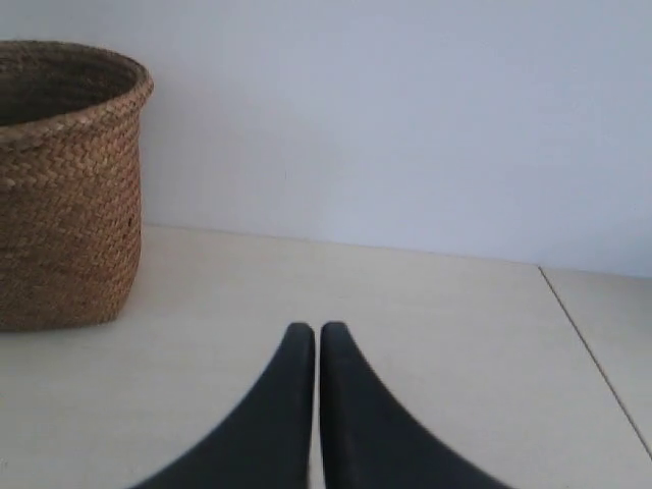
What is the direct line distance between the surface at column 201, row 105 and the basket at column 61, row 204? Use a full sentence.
The basket at column 61, row 204 lies at a distance from the surface at column 201, row 105 of about 22.0 cm.
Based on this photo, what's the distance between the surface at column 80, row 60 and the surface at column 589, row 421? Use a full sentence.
The actual distance between the surface at column 80, row 60 and the surface at column 589, row 421 is close to 64.7 cm.
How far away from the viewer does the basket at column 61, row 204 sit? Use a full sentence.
Looking through the camera, the basket at column 61, row 204 is about 43.2 cm away.
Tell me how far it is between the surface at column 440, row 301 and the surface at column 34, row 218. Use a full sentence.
Measured point to point, the surface at column 440, row 301 and the surface at column 34, row 218 are 44.9 cm apart.
